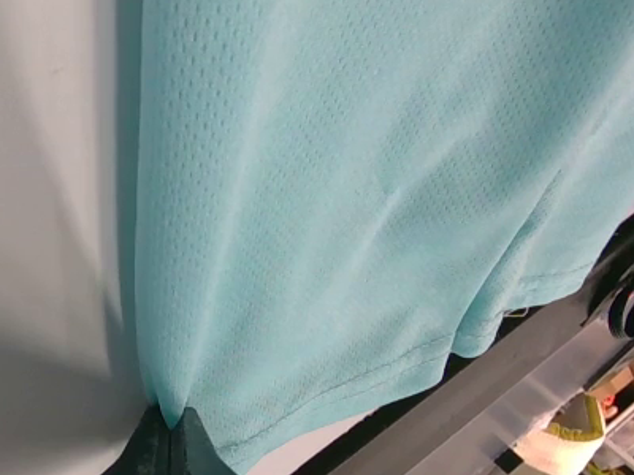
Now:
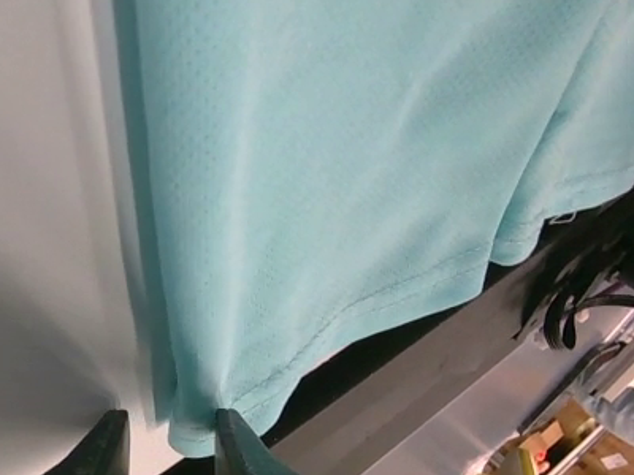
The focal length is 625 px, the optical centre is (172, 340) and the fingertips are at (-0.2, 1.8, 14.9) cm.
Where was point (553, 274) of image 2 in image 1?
[618, 274]
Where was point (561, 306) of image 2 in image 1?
[625, 299]
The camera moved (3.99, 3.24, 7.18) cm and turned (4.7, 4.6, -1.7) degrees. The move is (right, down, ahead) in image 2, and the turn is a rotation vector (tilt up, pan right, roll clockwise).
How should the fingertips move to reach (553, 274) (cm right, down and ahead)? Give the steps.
Match in image 1: (618, 274)
Lens distortion: small
Corrected for the turn = (618, 274) rotated by (-4.7, -4.6, 1.7) degrees = (545, 339)
Parallax in y = 339 − 274 = 65 px
Pixels from centre = 339 − 340 = -1 px
Depth = (focal length × move down − pixels from centre × move ahead) ÷ parallax = (625 × 3.24 − (-1) × 7.18) ÷ 65 = (2025 − (-7.18)) ÷ 65 = 2032.18 ÷ 65 = 31.3 cm
Right of the camera ≈ 19.3 cm
Down from the camera ≈ -3.3 cm
Offset = (right, down, depth) − fingertips = (19.3, -3.3, 31.3) − (-0.2, 1.8, 14.9) = (19.5, -5.1, 16.4) cm
If I closed now, would that point be between the fingertips? no
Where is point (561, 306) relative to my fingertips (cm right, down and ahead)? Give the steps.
Match in image 1: (625, 299)
Lens distortion: small
Corrected for the turn = (625, 299) rotated by (-4.7, -4.6, 1.7) degrees = (552, 363)
Parallax in y = 363 − 306 = 57 px
Pixels from centre = 363 − 340 = 23 px
Depth = (focal length × move down − pixels from centre × move ahead) ÷ parallax = (625 × 3.24 − 23 × 7.18) ÷ 57 = (2025 − 165.14) ÷ 57 = 1859.86 ÷ 57 = 32.6 cm
Right of the camera ≈ 20.6 cm
Down from the camera ≈ -1.8 cm
Offset = (right, down, depth) − fingertips = (20.6, -1.8, 32.6) − (-0.2, 1.8, 14.9) = (20.8, -3.6, 17.7) cm
If I closed now, would that point be between the fingertips? no
